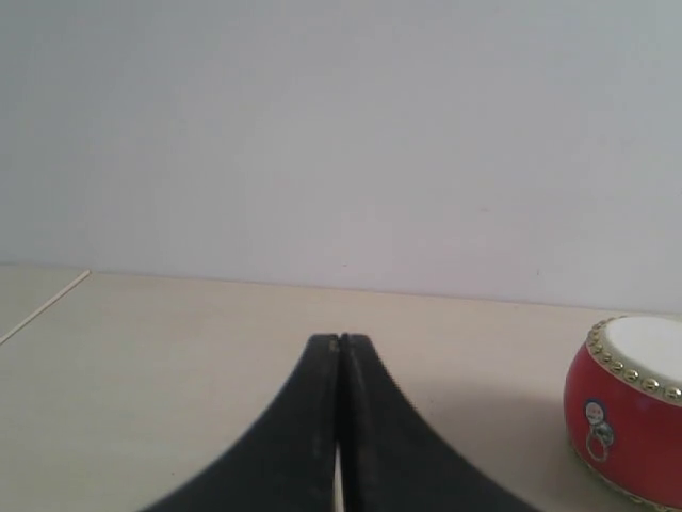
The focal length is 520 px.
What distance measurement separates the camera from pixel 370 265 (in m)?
0.63

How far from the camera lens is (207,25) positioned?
529 millimetres

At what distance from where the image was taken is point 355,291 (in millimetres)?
649

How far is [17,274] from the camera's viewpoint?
655mm

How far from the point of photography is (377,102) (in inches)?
21.55

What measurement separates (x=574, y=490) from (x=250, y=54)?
18.69 inches

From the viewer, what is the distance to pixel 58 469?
0.37 metres

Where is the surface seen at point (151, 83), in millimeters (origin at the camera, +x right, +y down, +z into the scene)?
(-199, -157, 561)

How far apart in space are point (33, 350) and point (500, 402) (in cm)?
43.8

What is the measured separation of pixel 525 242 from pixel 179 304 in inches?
15.81

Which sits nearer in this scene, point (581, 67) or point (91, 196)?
point (581, 67)

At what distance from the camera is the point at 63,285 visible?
2.077 ft

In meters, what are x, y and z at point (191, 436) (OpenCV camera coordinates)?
(-0.114, 0.158, 0.409)

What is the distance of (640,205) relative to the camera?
569 mm

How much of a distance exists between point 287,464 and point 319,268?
571 mm

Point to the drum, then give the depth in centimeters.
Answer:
[630,421], 33.4 centimeters

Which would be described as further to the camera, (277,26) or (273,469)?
(277,26)

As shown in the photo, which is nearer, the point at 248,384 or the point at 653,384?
the point at 653,384
